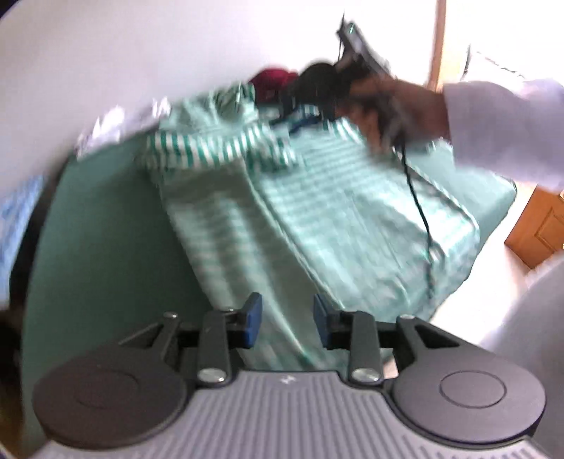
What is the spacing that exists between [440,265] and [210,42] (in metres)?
0.851

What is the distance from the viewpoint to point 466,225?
0.948 ft

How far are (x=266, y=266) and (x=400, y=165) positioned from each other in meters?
0.277

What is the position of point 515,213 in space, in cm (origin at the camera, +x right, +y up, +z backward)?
(170.4, 14.6, -146.1)

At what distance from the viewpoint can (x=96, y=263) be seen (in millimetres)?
253

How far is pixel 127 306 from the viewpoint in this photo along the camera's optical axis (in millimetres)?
217

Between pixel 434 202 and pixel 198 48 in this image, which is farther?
pixel 198 48

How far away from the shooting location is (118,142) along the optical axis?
0.512m

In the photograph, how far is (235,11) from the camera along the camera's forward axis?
0.601 meters

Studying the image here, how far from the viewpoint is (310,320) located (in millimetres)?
204

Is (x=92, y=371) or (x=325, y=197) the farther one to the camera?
(x=325, y=197)

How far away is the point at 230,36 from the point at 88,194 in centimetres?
65.4

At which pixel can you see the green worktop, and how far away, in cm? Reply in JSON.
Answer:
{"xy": [106, 247], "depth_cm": 27.1}

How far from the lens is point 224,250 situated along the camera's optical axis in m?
0.256

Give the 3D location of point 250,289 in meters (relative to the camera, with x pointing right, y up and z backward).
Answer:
(-0.035, -0.048, -0.221)

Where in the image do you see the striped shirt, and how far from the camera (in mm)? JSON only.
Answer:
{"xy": [317, 212], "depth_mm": 302}

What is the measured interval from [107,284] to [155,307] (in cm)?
7.8

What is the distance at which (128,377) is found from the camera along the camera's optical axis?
0.170 feet

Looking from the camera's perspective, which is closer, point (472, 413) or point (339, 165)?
point (472, 413)
